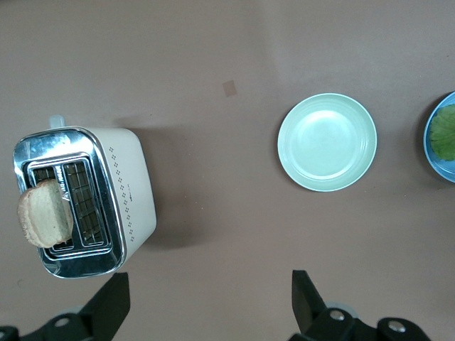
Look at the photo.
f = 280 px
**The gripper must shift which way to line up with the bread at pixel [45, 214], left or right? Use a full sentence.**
In this image, the bread at pixel [45, 214] sits on the gripper's left.

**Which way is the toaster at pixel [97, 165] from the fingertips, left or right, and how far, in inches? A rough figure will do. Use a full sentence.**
The side offset from the fingertips to the toaster at pixel [97, 165] works out to 8 in left.

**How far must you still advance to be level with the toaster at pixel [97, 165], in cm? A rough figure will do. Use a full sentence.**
The gripper's remaining advance to be level with the toaster at pixel [97, 165] is 27 cm.

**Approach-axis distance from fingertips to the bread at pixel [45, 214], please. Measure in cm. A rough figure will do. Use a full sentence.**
Depth-wise, along the approach, the bread at pixel [45, 214] lies in front of the fingers by 26 cm.

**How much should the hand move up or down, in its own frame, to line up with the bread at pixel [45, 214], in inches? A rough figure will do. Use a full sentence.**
The up/down move of the end effector in its own frame that lines it up with the bread at pixel [45, 214] is 1 in down.

